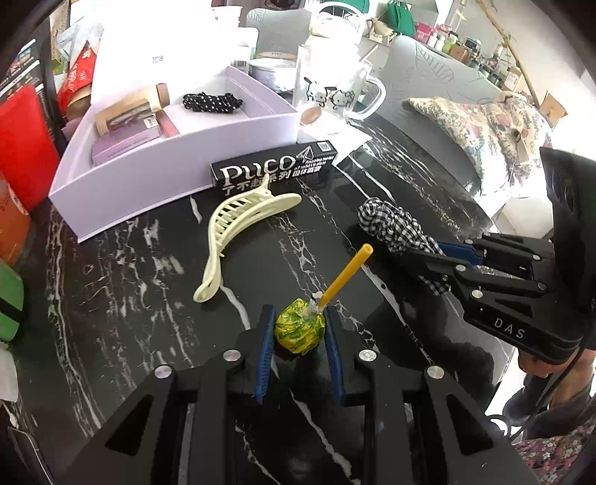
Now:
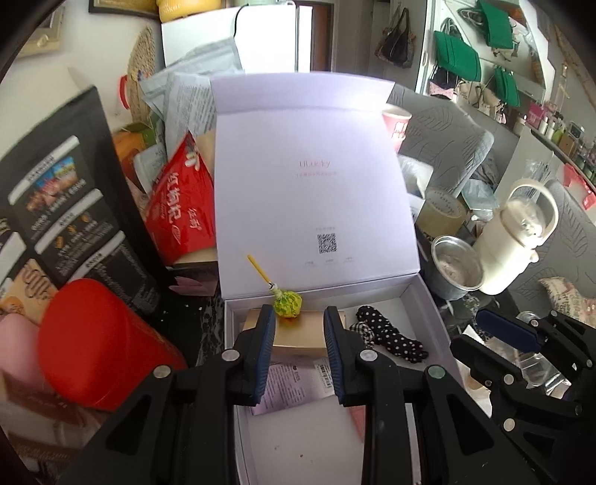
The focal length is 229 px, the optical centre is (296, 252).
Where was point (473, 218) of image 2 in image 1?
hidden
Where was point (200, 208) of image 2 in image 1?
[87, 69]
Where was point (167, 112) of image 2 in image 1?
[73, 48]
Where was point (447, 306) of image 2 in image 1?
hidden
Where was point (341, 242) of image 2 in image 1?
[167, 57]
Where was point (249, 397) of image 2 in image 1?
on the gripper
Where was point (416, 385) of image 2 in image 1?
on the gripper
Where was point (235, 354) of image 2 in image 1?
on the gripper
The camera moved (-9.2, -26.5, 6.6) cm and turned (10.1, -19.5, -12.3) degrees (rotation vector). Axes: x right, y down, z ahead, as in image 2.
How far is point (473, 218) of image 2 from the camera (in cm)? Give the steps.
Match in image 1: hidden, so can't triangulate
Estimated depth ~ 122.7 cm
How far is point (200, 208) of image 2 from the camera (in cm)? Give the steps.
Match in image 1: (87, 69)
Lens distortion: too large to triangulate
Estimated depth ~ 22.7 cm
